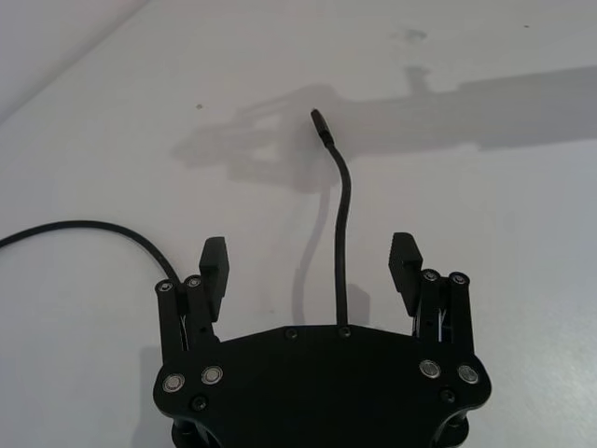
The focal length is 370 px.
The camera is separated from pixel x=559, y=81 by 34.0 cm.
Between pixel x=145, y=91 and pixel x=566, y=254, the lens is nearest to pixel x=566, y=254.
In this image, the depth of pixel x=79, y=322 is roughly 22.4 cm.
